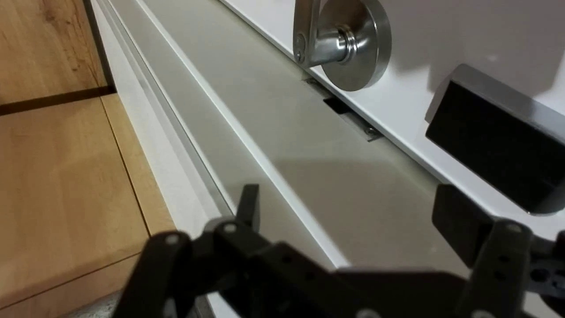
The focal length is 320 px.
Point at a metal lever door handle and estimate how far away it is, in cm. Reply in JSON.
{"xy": [342, 39], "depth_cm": 28.8}
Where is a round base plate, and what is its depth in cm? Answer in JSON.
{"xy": [354, 74], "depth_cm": 30.7}
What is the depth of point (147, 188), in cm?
80.0
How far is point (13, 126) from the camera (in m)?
0.934
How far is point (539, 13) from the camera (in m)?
0.186
